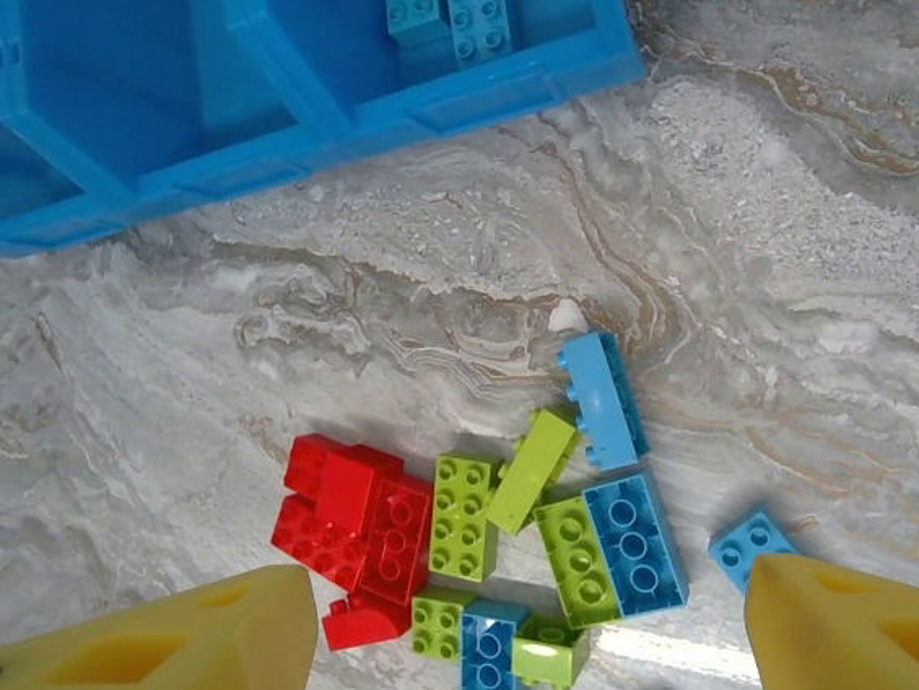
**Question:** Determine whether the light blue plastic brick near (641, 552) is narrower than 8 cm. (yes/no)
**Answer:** yes

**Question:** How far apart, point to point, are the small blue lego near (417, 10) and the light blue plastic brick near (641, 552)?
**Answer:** 30.2 cm

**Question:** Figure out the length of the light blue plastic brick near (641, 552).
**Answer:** 6.2 cm

